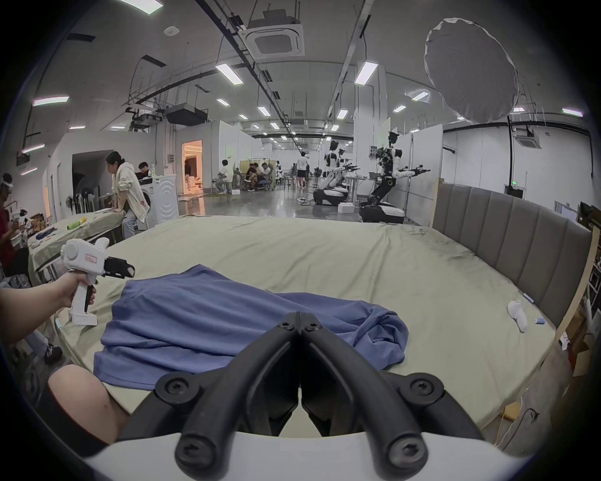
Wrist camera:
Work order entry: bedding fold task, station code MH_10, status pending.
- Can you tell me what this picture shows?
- A black gripper is held over a bed with a pale green sheet and a crumpled blue cloth, in a large room with people and robots in the background.
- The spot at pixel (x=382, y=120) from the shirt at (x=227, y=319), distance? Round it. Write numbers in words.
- seven hundred one centimetres
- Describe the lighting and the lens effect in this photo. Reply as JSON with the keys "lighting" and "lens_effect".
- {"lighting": "indoor ceiling lights", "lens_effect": "wide fisheye view with dark corners"}
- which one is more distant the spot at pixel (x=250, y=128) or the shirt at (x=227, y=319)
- the spot at pixel (x=250, y=128)
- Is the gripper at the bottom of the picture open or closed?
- The gripper looks closed, with its black fingers meeting at the tips.
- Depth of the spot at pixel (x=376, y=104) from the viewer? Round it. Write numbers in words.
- four hundred seventy-one centimetres
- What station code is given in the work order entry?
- The station code is MH_10.
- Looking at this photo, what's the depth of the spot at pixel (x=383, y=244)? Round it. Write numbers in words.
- seventy-seven centimetres
